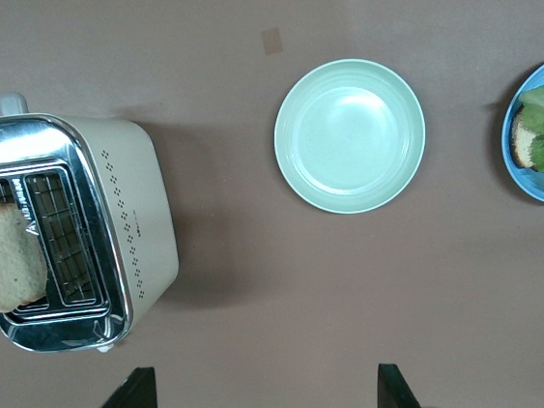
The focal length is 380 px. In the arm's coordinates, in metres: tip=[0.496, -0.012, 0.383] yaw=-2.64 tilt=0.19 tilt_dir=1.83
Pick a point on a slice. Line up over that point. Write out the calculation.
Slice: at (14, 266)
Spot straight below the gripper: (297, 203)
Gap right in the image ≈ -0.280 m
Gap up in the image ≈ -0.022 m
Image right, in the arm's axes = (cos(yaw), sin(yaw)) = (cos(-2.64), sin(-2.64)) = (-0.877, -0.481)
Image up, in the arm's axes = (-sin(yaw), cos(yaw)) = (0.481, -0.877)
Move = gap right · image right + gap up · image up = -0.280 · (-0.877, -0.481) + (-0.022) · (0.481, -0.877) = (0.235, 0.154) m
New position = tip + move = (0.496, -0.012) + (0.235, 0.154) = (0.731, 0.142) m
Length of the move = √(0.235² + 0.154²) = 0.281 m
Lined up before the move (within 0.02 m)? 0.281 ≥ 0.02, so no
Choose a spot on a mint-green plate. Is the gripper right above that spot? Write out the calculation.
Mint-green plate: at (351, 124)
Spot straight below the gripper: (297, 203)
Gap right in the image ≈ 0.075 m
Gap up in the image ≈ 0.108 m
Image right, in the arm's axes = (cos(yaw), sin(yaw)) = (cos(-2.64), sin(-2.64)) = (-0.877, -0.481)
Image up, in the arm's axes = (-sin(yaw), cos(yaw)) = (0.481, -0.877)
Move = gap right · image right + gap up · image up = 0.075 · (-0.877, -0.481) + 0.108 · (0.481, -0.877) = (-0.014, -0.131) m
New position = tip + move = (0.496, -0.012) + (-0.014, -0.131) = (0.482, -0.143) m
Length of the move = √((-0.014)² + (-0.131)²) = 0.132 m
Lined up (within 0.02 m)? 0.132 ≥ 0.02, so no
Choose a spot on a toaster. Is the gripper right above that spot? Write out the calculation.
Toaster: at (82, 179)
Spot straight below the gripper: (297, 203)
Gap right in the image ≈ -0.199 m
Gap up in the image ≈ 0.063 m
Image right, in the arm's axes = (cos(yaw), sin(yaw)) = (cos(-2.64), sin(-2.64)) = (-0.877, -0.481)
Image up, in the arm's axes = (-sin(yaw), cos(yaw)) = (0.481, -0.877)
Move = gap right · image right + gap up · image up = -0.199 · (-0.877, -0.481) + 0.063 · (0.481, -0.877) = (0.205, 0.040) m
New position = tip + move = (0.496, -0.012) + (0.205, 0.040) = (0.701, 0.028) m
Length of the move = √(0.205² + 0.040²) = 0.209 m
Lined up (within 0.02 m)? 0.209 ≥ 0.02, so no
